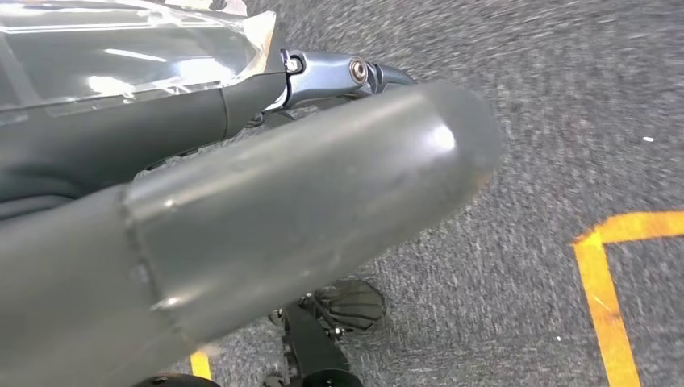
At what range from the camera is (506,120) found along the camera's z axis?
11.60 inches

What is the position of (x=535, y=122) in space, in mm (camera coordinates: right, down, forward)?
(162, -62, 291)

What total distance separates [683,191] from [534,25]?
0.177 metres

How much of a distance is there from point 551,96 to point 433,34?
0.367 ft

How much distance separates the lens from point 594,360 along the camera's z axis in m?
0.285

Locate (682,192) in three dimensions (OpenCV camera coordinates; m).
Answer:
(0.269, -0.003, 0.273)

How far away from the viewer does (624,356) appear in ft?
0.923

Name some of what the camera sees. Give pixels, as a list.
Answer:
- clear plastic bag [122, 48]

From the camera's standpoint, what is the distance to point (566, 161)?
28.7 cm

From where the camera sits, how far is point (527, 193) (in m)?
0.292

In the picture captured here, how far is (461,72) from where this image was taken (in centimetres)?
30.1

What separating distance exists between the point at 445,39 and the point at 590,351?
289 millimetres

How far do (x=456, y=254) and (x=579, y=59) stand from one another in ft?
0.624

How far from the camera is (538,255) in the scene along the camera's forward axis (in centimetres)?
29.1

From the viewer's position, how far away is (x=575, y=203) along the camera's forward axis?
0.286m
